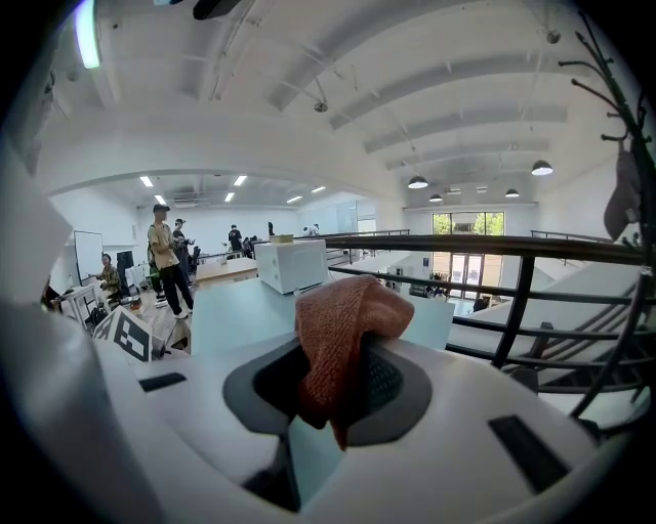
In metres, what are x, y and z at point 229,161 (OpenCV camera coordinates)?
(-1.679, -1.579, 2.034)

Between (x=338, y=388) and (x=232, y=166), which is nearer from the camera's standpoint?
(x=338, y=388)

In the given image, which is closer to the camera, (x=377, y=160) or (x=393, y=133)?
(x=393, y=133)

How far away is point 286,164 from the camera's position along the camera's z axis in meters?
2.76

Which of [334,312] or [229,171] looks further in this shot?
[229,171]

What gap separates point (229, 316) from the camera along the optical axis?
55.6 cm

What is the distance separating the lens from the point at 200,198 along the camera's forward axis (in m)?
4.64

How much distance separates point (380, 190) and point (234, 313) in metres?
5.55

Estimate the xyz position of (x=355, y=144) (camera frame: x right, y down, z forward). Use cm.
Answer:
(70.1, -334.5, 399.4)

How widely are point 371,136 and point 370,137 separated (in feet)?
0.15

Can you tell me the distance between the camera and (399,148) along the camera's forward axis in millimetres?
3934

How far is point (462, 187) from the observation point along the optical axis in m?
4.44

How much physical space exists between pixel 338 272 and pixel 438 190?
20.875 ft

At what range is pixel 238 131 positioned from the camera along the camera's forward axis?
2.02 metres

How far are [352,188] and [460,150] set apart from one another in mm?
3600

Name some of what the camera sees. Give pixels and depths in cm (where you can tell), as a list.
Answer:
- black railing (493, 248)
- rust-orange cloth (337, 321): 8.1 cm

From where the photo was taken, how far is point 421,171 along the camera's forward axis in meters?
4.92

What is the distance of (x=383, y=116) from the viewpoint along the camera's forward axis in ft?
9.12
